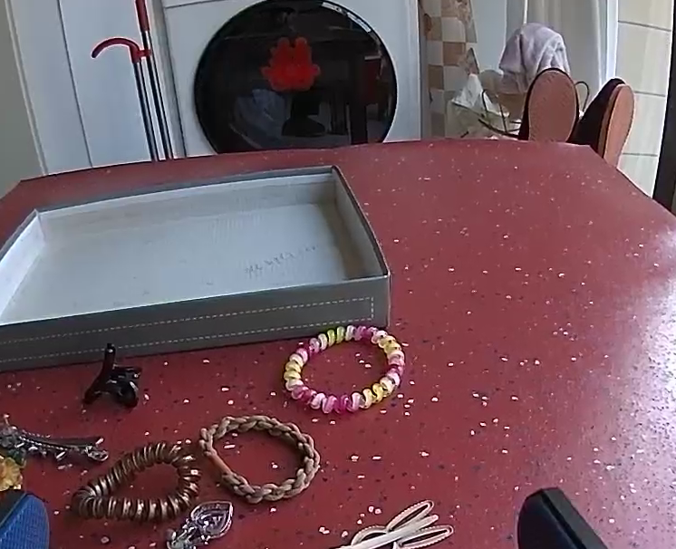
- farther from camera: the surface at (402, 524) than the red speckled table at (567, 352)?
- No.
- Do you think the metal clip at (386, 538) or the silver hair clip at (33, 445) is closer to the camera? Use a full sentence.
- Of the metal clip at (386, 538) and the silver hair clip at (33, 445), the camera is closer to the metal clip.
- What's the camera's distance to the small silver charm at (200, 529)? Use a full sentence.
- Relative to the camera, the small silver charm at (200, 529) sits at a depth of 21.4 centimetres.
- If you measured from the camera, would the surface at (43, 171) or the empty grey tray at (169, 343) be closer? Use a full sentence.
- Between the surface at (43, 171) and the empty grey tray at (169, 343), the one more in the foreground is the empty grey tray at (169, 343).
